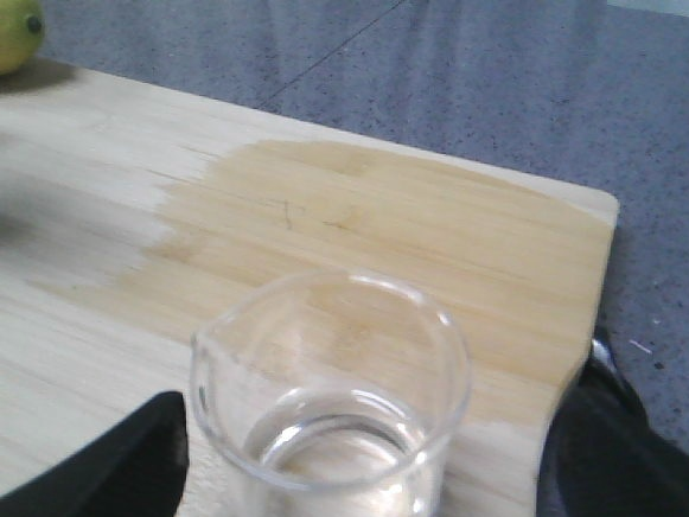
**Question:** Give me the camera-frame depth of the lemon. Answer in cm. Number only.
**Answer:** 30.0

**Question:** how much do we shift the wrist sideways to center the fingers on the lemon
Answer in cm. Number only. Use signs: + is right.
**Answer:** -18.3

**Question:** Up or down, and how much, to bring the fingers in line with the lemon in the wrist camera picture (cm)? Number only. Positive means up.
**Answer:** 8.2

